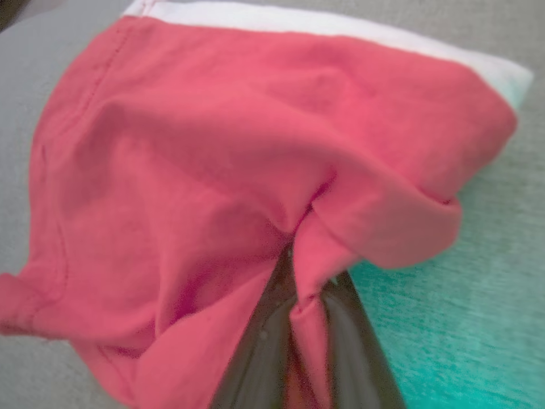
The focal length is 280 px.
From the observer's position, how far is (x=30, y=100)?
0.26 meters

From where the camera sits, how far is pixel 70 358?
0.450 feet

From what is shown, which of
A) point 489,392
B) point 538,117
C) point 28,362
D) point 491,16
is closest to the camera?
point 489,392

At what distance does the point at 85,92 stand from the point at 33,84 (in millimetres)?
221

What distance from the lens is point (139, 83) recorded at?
11.2 cm

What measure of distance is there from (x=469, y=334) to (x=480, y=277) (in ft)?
0.06

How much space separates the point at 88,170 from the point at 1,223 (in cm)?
15.5

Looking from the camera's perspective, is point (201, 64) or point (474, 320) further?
point (201, 64)

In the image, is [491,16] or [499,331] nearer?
[499,331]

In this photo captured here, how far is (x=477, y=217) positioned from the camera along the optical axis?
8.7 cm

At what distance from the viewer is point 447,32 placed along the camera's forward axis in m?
0.12

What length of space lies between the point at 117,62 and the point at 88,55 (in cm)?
1.7

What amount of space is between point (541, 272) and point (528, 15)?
11.5 cm

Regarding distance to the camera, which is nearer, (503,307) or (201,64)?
(503,307)

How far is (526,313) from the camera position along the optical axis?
0.07m

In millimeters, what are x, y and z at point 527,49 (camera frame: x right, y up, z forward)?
(104, 64, 104)

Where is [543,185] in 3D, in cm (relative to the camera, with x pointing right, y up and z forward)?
(9.0, 0.7, 8.2)

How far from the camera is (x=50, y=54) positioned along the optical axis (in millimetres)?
292

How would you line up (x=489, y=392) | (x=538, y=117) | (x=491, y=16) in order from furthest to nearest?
(x=491, y=16)
(x=538, y=117)
(x=489, y=392)

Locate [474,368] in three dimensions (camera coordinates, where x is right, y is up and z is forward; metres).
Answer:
(0.060, -0.049, 0.072)

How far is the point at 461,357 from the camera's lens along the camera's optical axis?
0.07 m

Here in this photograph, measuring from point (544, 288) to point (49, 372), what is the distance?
21.4cm

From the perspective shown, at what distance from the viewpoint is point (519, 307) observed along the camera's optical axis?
0.07 m
